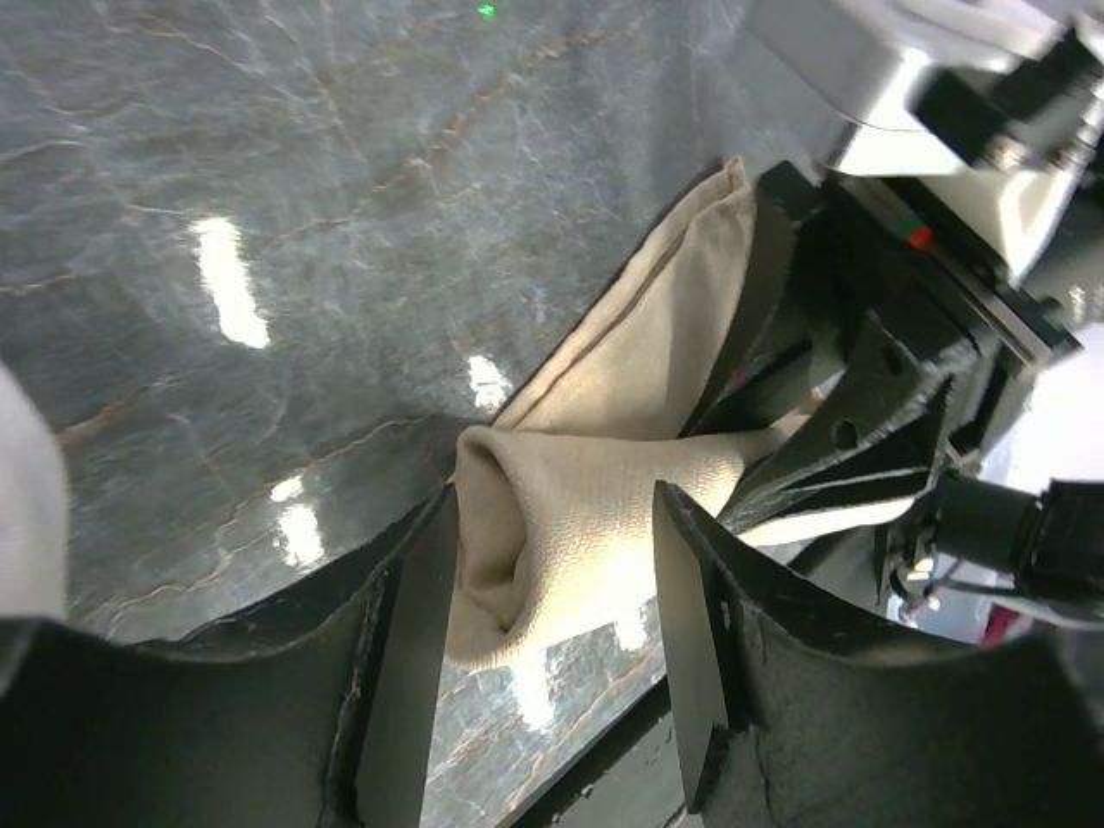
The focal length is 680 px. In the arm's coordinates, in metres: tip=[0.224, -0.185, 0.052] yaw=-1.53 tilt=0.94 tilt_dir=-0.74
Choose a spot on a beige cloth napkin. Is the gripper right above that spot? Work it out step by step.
Beige cloth napkin: pixel (554, 482)
Going straight down, the gripper lands at: (434, 453)
Error right in the picture: about 0.025 m
Error up in the picture: about -0.009 m
Picture right, in the arm's axes = (cos(yaw), sin(yaw)) = (cos(-1.53), sin(-1.53)) = (0.041, -0.999)
Picture up, in the arm's axes = (-sin(yaw), cos(yaw)) = (0.999, 0.041)
Move = error right * picture right + error up * picture up = 0.025 * (0.041, -0.999) + (-0.009) * (0.999, 0.041) = (-0.008, -0.025) m
New position = tip + move = (0.224, -0.185) + (-0.008, -0.025) = (0.216, -0.210) m
Distance to move = sqrt((-0.008)^2 + (-0.025)^2) = 0.026 m
Lined up (within 0.02 m)? 0.026 >= 0.02, so no
